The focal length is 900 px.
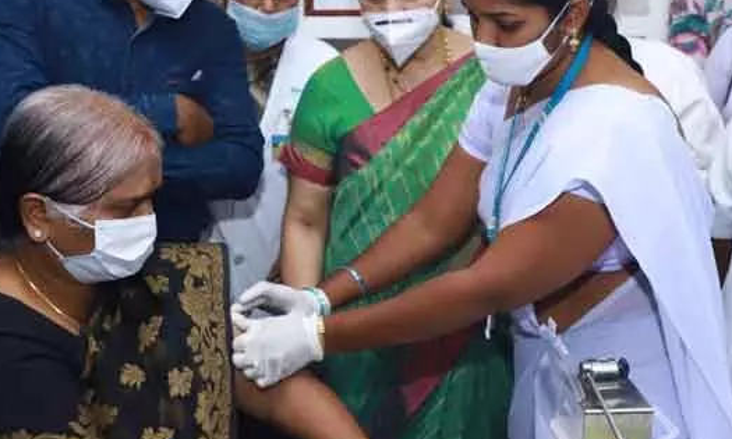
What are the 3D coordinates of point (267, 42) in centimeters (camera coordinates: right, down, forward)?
(-23, -41, 206)

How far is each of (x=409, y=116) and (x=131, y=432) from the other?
84 centimetres

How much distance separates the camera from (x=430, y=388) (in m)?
1.79

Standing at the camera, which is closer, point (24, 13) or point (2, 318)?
point (2, 318)

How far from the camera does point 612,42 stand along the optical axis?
54.4 inches

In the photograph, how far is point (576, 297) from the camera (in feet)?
4.37

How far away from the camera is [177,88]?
1798 mm

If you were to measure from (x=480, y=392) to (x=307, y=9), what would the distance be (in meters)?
1.23

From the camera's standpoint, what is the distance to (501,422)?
1.84m

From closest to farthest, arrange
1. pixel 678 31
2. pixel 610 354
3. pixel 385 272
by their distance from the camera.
pixel 610 354
pixel 385 272
pixel 678 31

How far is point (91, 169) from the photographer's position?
3.86 feet

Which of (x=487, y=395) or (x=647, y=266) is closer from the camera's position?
(x=647, y=266)

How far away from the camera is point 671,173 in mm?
1241

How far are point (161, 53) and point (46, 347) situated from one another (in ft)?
2.64

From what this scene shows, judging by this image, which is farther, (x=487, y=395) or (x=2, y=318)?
(x=487, y=395)

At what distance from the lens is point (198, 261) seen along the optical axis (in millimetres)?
1403

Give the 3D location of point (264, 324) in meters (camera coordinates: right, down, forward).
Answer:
(-0.15, 0.16, 1.38)

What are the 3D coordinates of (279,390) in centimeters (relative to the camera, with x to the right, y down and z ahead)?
(-14, 27, 143)

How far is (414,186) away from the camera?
1.74 m

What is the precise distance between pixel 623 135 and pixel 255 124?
881 mm

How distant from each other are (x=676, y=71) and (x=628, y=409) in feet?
4.35

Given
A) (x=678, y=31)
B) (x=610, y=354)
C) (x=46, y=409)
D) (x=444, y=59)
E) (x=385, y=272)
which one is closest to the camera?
(x=46, y=409)

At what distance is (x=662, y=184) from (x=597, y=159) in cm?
10
